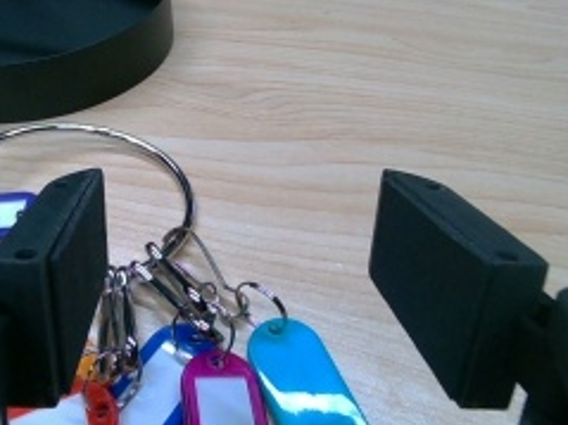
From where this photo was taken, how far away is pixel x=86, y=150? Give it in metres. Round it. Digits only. 0.21
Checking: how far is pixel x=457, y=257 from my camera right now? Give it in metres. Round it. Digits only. 0.08
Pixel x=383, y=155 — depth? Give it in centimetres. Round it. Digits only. 22
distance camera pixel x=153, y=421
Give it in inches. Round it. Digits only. 5
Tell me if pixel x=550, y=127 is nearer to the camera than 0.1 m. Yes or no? no
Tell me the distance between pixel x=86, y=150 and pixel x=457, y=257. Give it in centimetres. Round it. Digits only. 17
